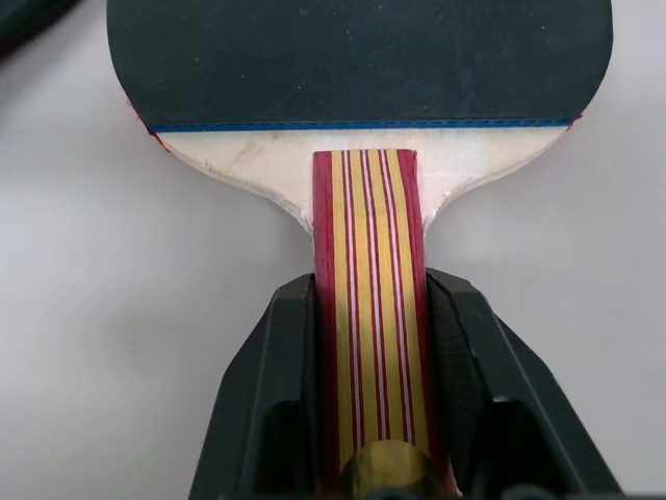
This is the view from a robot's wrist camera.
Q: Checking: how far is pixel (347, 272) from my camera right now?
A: 0.08 m.
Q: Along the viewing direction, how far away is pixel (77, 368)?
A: 0.11 m.
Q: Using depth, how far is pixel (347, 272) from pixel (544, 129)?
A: 0.07 m.
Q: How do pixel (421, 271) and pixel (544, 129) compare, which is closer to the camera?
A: Pixel (421, 271).
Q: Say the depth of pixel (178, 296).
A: 0.11 m.
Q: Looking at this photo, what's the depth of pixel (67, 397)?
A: 0.10 m.
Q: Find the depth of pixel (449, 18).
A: 0.12 m.
